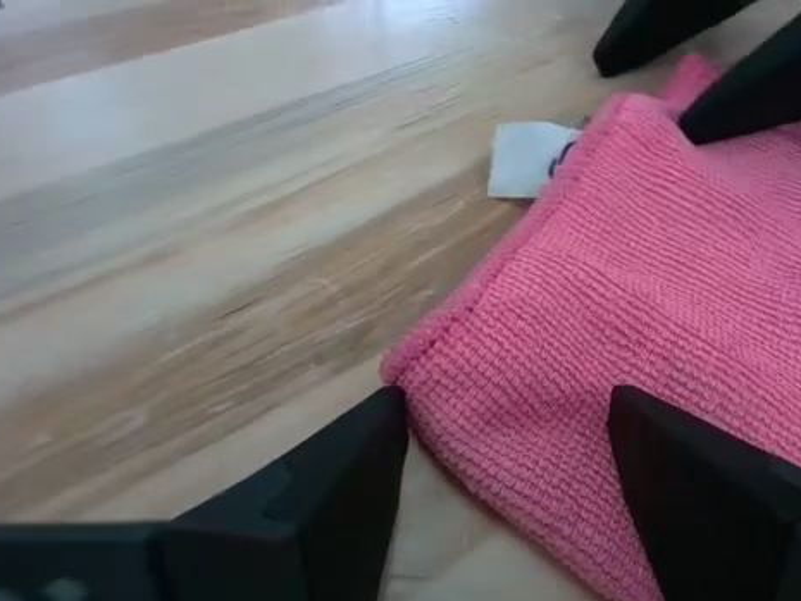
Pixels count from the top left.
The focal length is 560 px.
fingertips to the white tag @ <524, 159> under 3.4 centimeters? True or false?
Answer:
false
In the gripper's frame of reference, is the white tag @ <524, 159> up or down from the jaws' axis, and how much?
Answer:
4.3 centimeters up
